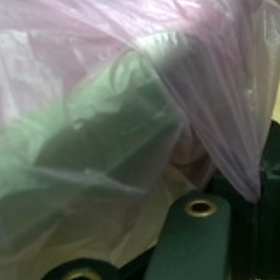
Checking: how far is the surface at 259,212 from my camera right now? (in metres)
approximately 0.08 metres
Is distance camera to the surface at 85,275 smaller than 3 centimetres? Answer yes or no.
no
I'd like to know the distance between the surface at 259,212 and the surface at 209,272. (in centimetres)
approximately 3 centimetres
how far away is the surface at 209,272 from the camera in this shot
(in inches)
approximately 2 inches
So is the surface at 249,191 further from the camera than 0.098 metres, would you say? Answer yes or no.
no
